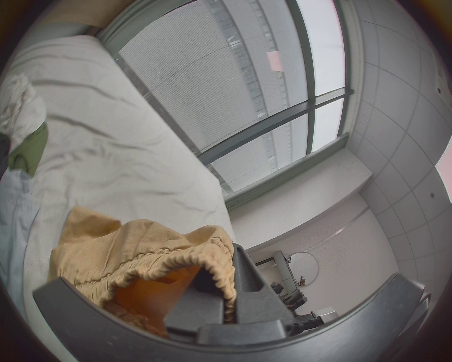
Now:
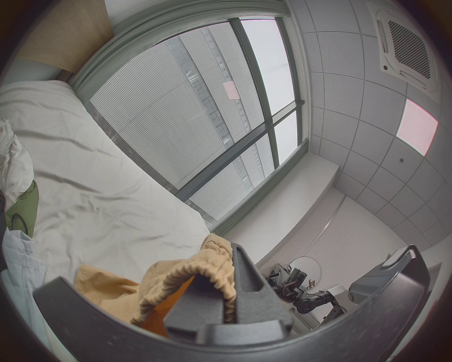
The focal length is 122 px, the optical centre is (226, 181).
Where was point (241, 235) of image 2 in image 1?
[254, 212]
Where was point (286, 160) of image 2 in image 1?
[319, 149]
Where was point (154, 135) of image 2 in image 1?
[185, 93]
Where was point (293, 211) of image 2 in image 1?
[311, 204]
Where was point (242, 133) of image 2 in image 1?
[278, 109]
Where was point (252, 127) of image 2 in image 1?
[292, 104]
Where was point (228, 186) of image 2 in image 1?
[253, 161]
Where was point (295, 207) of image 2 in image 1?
[315, 200]
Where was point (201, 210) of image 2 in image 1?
[220, 178]
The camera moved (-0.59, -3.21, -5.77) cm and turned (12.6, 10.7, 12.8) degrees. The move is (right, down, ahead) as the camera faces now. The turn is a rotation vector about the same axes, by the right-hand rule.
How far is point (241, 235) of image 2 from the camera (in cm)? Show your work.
Match in image 1: (254, 212)
Lens distortion: small
With the camera's turn undone = (254, 212) rotated by (-12.6, -10.7, -12.8) degrees = (242, 236)
Parallax in x = 242 − 241 = 1 px, too small to triangulate
Estimated depth ≈ 201.3 cm
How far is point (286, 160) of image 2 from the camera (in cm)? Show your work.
Match in image 1: (319, 149)
Lens distortion: too large to triangulate
Estimated depth ≈ 219.5 cm
